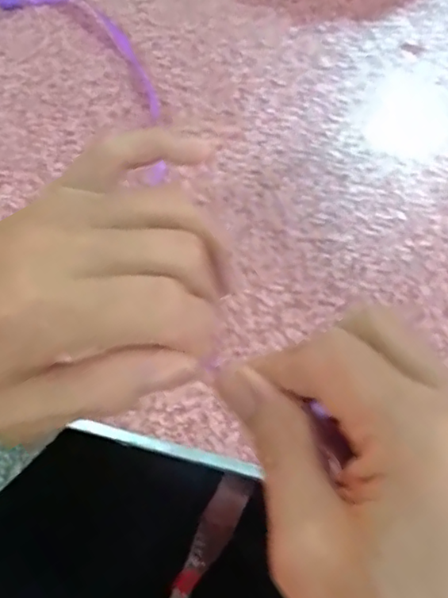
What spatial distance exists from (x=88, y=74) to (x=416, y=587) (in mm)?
354

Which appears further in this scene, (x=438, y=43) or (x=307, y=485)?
(x=438, y=43)

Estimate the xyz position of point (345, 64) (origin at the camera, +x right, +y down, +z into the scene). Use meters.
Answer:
(0.081, -0.157, 0.374)

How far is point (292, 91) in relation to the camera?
1.220ft

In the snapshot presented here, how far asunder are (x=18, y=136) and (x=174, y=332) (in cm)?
24.6

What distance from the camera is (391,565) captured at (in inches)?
5.83

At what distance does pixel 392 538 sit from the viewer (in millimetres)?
149

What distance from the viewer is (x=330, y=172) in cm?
34.4

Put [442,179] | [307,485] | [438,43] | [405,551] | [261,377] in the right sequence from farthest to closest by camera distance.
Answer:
[438,43]
[442,179]
[261,377]
[307,485]
[405,551]

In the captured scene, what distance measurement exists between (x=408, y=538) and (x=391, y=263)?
19.6 cm

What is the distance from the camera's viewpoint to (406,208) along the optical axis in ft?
1.08

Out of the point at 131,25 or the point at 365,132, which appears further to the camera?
the point at 131,25

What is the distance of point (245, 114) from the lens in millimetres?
365

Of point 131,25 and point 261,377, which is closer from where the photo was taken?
point 261,377

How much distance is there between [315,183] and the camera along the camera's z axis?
1.123ft

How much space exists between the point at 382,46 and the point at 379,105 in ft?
0.18

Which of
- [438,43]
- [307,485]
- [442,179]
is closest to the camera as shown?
[307,485]

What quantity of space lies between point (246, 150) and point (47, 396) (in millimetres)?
210

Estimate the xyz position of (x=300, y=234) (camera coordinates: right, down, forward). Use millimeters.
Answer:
(45, -38, 330)

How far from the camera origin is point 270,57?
38.4 cm

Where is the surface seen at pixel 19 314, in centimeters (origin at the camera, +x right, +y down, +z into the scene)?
(-6.2, 0.4, 18.2)

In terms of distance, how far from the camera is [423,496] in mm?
146

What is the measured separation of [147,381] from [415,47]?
1.029 ft
